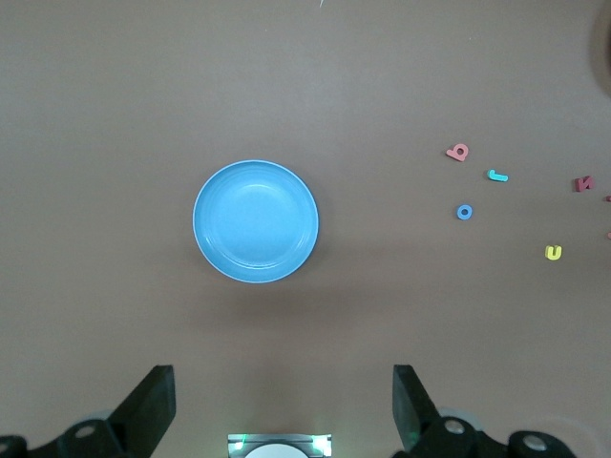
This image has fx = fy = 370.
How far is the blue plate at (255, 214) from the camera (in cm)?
58.6
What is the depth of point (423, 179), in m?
0.60
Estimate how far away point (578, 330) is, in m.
0.66
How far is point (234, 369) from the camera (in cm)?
66.2
